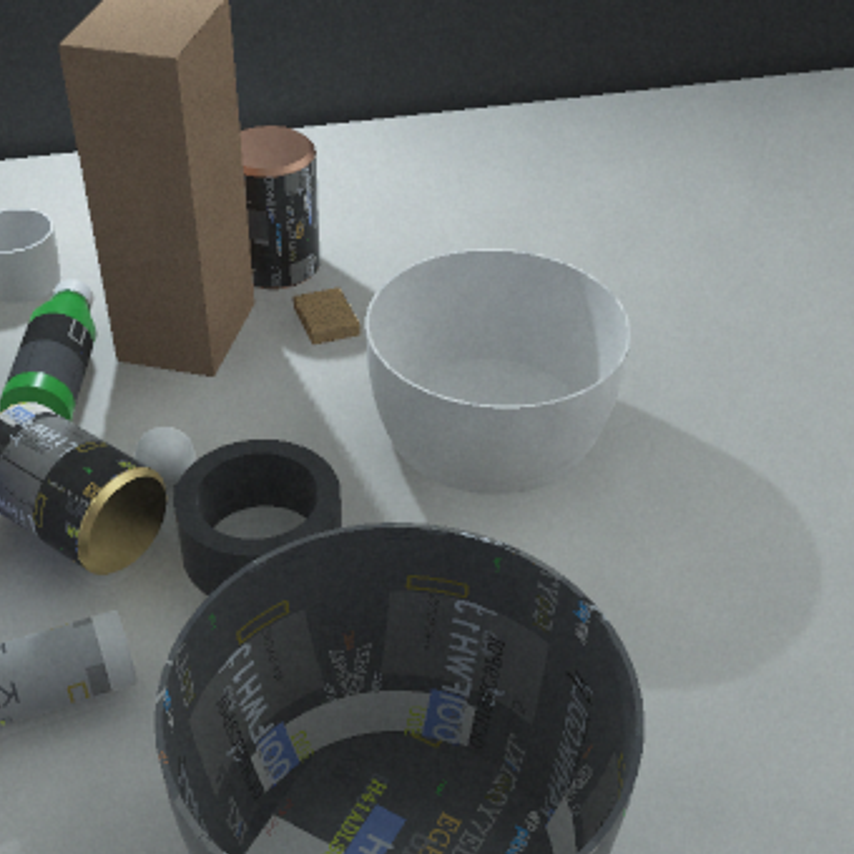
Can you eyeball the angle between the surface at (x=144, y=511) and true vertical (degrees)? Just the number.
0
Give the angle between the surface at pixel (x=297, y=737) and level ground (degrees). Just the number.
75
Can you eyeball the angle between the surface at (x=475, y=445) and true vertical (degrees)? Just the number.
6
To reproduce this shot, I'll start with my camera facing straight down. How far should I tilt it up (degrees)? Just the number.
49
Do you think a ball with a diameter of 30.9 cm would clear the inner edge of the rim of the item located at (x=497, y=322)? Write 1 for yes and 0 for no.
0
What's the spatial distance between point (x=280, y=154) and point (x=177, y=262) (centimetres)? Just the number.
14.6
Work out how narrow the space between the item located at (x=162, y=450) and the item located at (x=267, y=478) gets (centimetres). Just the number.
2.4
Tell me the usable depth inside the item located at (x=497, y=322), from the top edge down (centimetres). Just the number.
8.7
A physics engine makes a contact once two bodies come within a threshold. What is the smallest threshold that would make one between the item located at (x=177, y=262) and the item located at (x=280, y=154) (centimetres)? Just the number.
1.8
